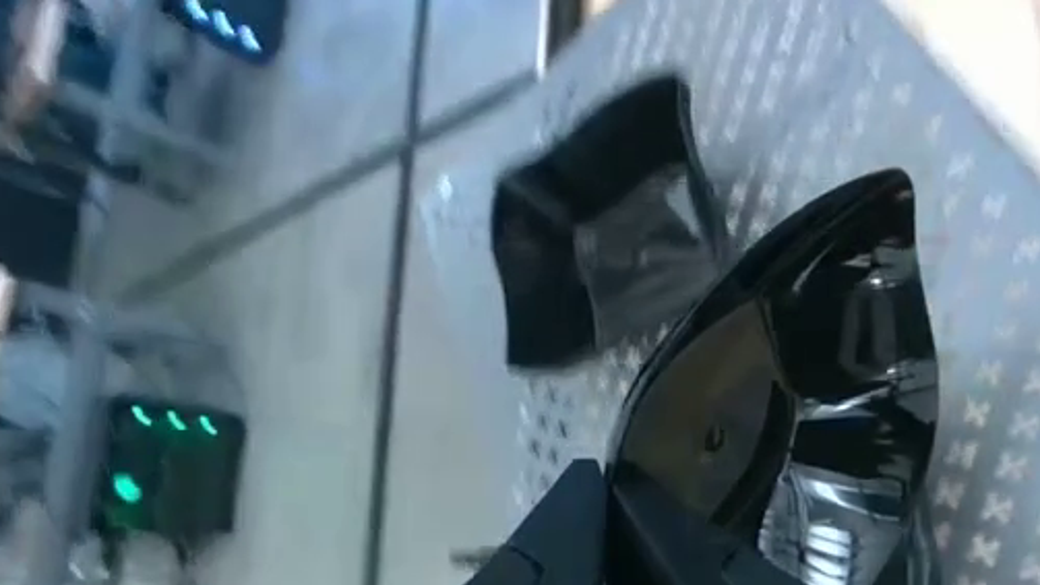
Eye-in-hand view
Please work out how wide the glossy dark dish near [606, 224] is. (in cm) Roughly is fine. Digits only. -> 8
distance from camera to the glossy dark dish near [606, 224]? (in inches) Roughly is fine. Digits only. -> 10
